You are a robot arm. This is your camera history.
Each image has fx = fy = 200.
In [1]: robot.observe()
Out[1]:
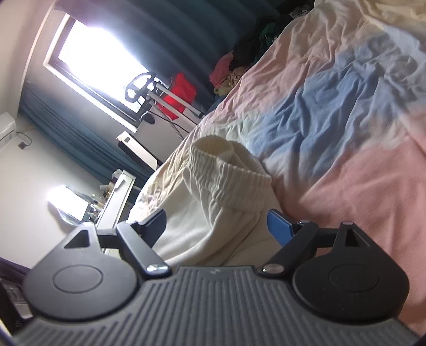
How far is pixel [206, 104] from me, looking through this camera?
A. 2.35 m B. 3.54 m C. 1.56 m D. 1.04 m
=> C
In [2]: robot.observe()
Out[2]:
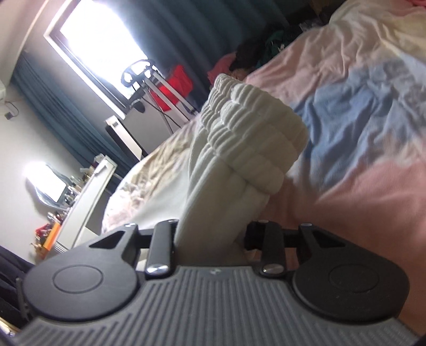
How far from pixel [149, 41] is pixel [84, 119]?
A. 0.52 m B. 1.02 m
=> B
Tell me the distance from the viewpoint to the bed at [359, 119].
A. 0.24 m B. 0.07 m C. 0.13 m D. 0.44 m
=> A
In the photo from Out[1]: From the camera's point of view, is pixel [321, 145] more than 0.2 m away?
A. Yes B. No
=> A
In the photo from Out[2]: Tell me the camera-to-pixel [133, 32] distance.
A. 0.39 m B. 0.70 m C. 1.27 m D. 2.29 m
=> C
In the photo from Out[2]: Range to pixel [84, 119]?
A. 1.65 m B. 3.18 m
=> A
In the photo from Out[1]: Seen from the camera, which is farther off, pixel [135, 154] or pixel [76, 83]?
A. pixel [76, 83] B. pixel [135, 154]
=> A
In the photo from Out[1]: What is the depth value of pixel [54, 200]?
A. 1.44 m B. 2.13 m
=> A
